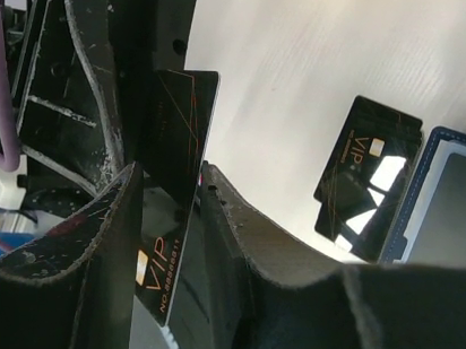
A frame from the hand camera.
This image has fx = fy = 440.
- In which direction, left or right, would the black card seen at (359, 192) need to slide to be horizontally centred in this wrist-camera image?
- left
- Is advancing the gripper 0.03 metres enough to take its fingertips past the black card? Return a boolean.
- false
